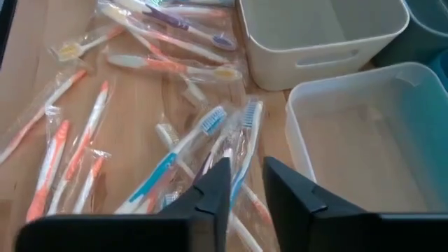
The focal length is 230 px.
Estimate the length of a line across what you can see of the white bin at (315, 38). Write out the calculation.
Real span ≈ 12.0 cm
Edges: (246, 45), (386, 45)
Apparent span = 386 − 246 = 140 px
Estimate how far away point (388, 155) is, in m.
0.228
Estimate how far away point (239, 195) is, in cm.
21.7
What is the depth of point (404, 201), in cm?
21.2
